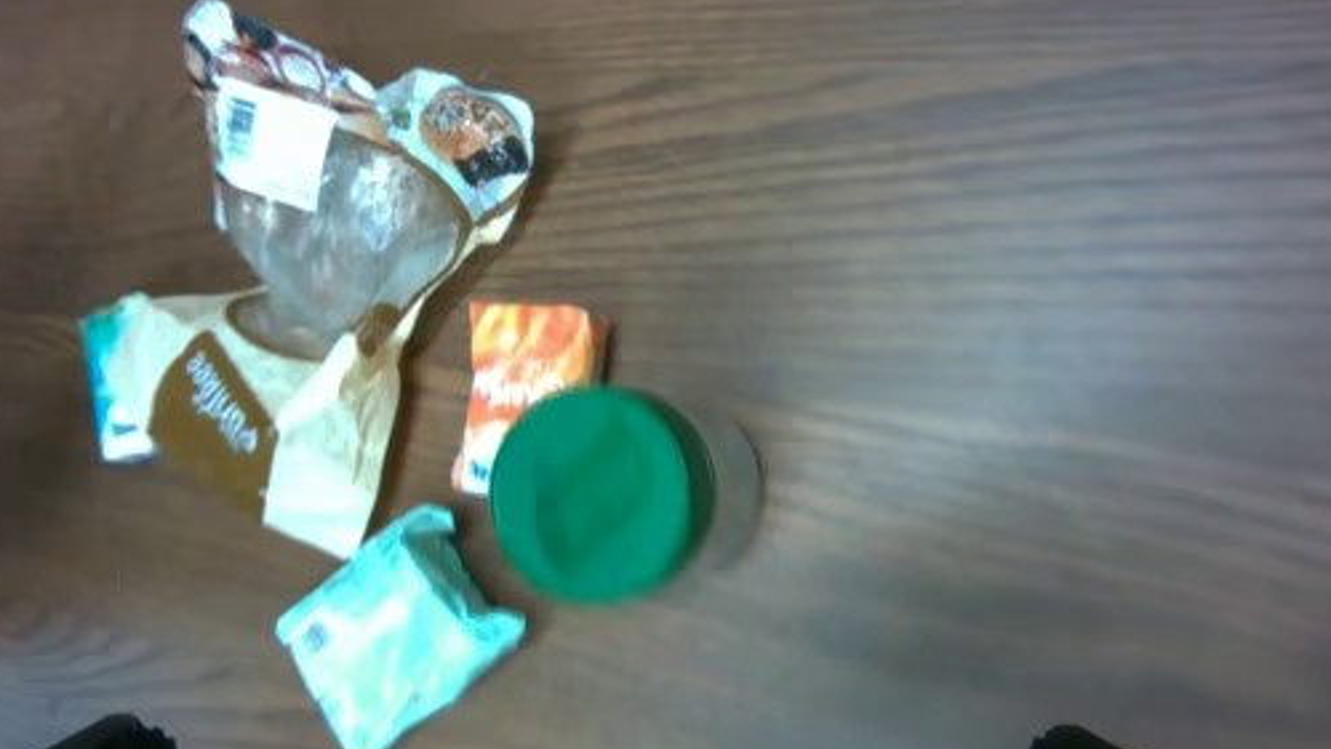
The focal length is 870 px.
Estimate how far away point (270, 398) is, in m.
0.35
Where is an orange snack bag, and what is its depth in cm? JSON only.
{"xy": [534, 342], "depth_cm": 32.6}
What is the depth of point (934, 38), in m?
0.30
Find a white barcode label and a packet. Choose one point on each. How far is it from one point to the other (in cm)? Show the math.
White barcode label: pixel (276, 129), depth ≈ 33.4 cm
Packet: pixel (393, 635), depth ≈ 35.9 cm
Offset in the image plane ≈ 20.6 cm
Depth offset = 35.9 - 33.4 = 2.5 cm
Total distance = sqrt(offset in the image plane^2 + depth offset^2) = sqrt(20.6^2 + 2.5^2) = 20.8 cm
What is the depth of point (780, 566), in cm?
31.8
